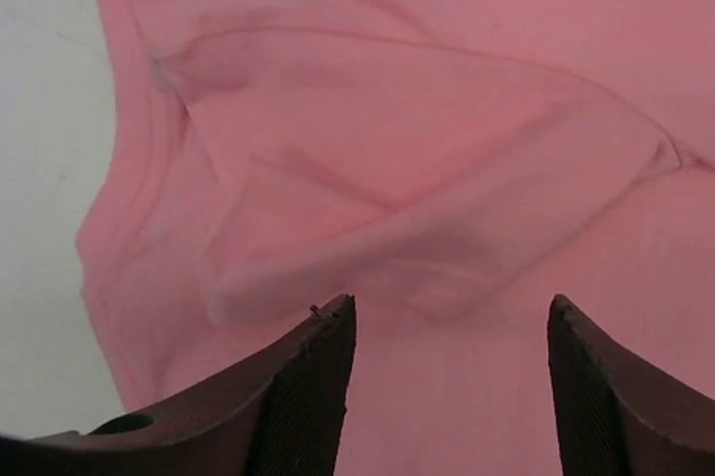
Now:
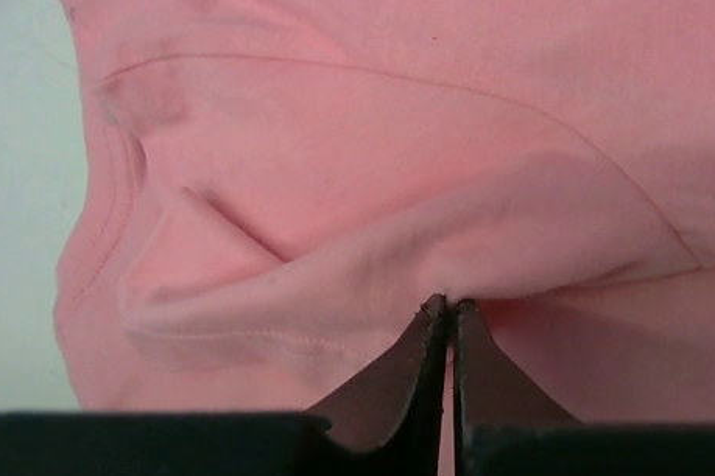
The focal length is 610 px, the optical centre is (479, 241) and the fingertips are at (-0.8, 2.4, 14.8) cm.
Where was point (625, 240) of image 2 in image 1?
[650, 156]
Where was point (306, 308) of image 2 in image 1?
[419, 249]
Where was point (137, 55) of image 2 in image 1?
[216, 26]
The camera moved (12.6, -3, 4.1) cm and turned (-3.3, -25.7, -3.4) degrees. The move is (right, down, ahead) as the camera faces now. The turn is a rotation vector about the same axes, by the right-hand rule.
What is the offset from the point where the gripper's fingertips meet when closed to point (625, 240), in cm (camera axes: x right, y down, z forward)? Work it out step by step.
In image 1: (650, 156)
Lens distortion: small
With the camera's turn undone = (650, 156) rotated by (3.3, 25.7, 3.4) degrees = (1029, 113)
Disparity in x = 1029 - 625 = 404 px
Pixels from centre = 1029 - 479 = 550 px
Depth = (focal length * move right - pixels from centre * move ahead) / disparity = (610 * 12.6 - 550 * 4.1) / 404 = (7686 - 2255) / 404 = 5431 / 404 = 13.4 cm
Right of the camera = (x - centre x) * depth / focal length = (625 - 479) * 13.4 / 610 = 3.2 cm
Down from the camera = (y - centre y) * depth / focal length = (240 - 241) * 13.4 / 610 = 0.0 cm
From the fingertips = (right, down, depth) - fingertips = (3.2, 0.0, 13.4) - (-0.8, 2.4, 14.8) = (4.0, -2.4, -1.4) cm
Between the fingers? no
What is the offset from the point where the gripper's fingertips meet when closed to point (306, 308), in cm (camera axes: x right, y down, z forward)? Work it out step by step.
In image 1: (419, 249)
Lens distortion: small
With the camera's turn undone = (419, 249) rotated by (3.3, 25.7, 3.4) degrees = (703, 217)
Disparity in x = 703 - 306 = 397 px
Pixels from centre = 703 - 479 = 224 px
Depth = (focal length * move right - pixels from centre * move ahead) / disparity = (610 * 12.6 - 224 * 4.1) / 397 = (7686 - 918.4) / 397 = 6767.6 / 397 = 17.0 cm
Right of the camera = (x - centre x) * depth / focal length = (306 - 479) * 17.0 / 610 = -4.8 cm
Down from the camera = (y - centre y) * depth / focal length = (308 - 241) * 17.0 / 610 = 1.9 cm
From the fingertips = (right, down, depth) - fingertips = (-4.8, 1.9, 17.0) - (-0.8, 2.4, 14.8) = (-4.0, -0.5, 2.2) cm
Between the fingers? no
